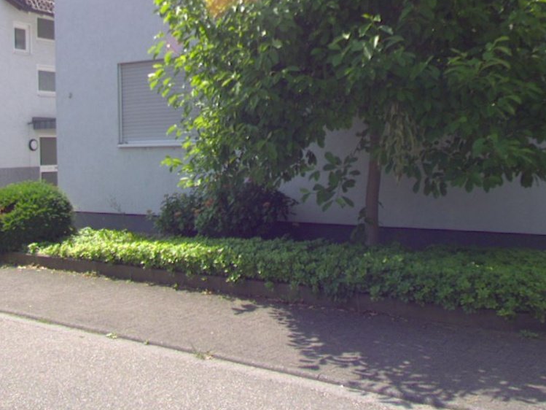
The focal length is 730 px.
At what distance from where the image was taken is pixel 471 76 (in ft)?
19.6

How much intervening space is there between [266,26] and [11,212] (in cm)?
584

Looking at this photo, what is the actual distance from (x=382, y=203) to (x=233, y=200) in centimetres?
195

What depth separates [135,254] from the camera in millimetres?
8439

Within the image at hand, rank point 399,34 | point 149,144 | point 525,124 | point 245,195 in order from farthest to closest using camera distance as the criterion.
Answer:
point 149,144 > point 245,195 > point 525,124 > point 399,34

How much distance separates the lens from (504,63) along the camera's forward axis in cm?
614

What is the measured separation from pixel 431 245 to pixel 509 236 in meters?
1.76

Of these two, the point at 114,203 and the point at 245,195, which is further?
the point at 114,203

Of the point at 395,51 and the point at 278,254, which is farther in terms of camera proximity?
the point at 278,254

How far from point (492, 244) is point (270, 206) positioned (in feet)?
9.61

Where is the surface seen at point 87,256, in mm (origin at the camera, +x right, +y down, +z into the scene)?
(-2321, 628, 9008)

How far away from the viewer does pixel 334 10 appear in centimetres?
636

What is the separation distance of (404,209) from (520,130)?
3141 mm

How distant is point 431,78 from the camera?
6233mm

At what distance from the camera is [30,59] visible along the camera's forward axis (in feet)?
71.9

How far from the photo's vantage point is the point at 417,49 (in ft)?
18.8

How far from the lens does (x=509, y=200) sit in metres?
8.93

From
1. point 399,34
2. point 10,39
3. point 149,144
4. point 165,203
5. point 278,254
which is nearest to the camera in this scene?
point 399,34

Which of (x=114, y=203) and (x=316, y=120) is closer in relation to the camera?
(x=316, y=120)

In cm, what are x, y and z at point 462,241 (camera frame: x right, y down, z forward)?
(193, 35, 770)

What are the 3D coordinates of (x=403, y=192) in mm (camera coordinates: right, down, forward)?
(1665, -161, 9561)

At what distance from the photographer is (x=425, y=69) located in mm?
5874

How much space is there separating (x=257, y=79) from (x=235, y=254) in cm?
189
